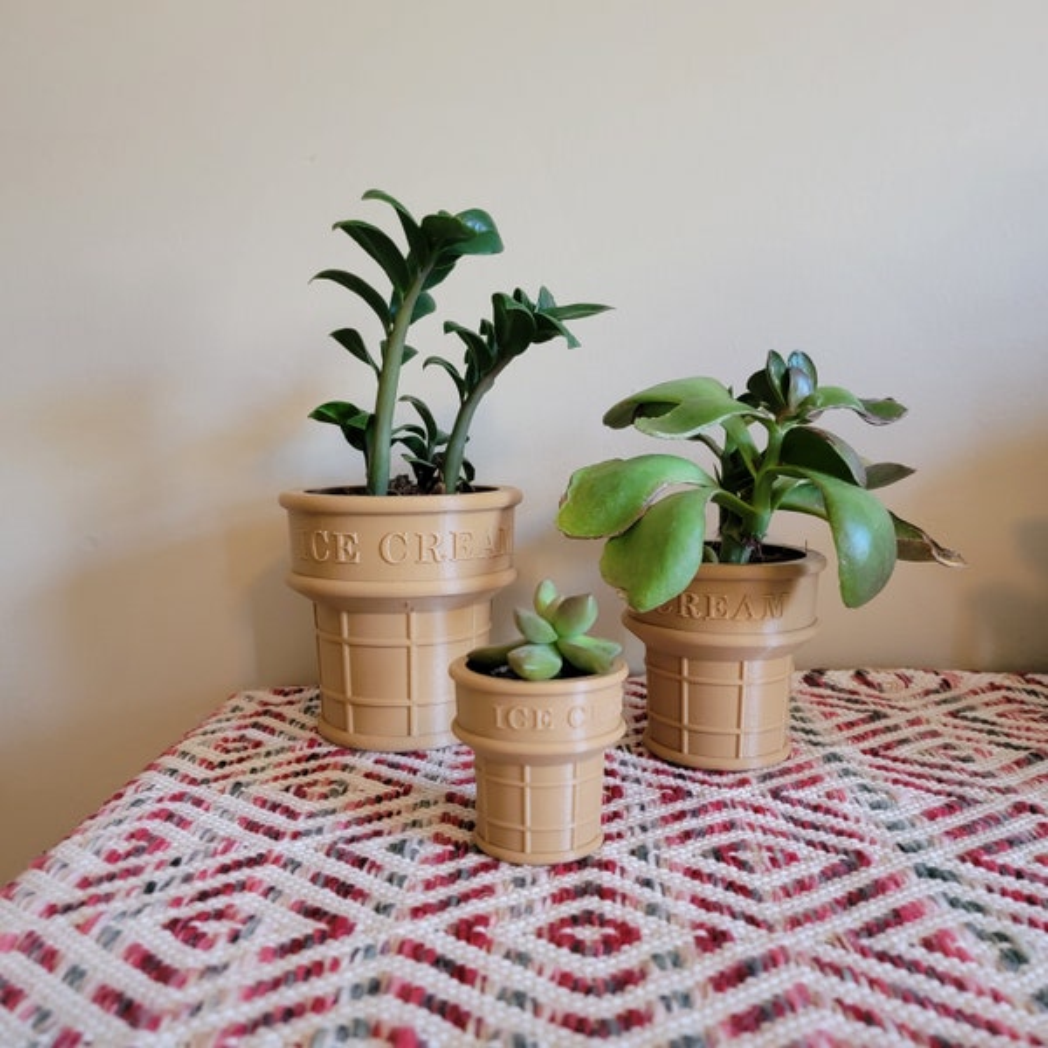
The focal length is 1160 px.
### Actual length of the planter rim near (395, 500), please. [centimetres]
10.9

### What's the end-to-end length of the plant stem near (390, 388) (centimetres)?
10.8

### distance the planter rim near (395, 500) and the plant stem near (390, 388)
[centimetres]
5.5

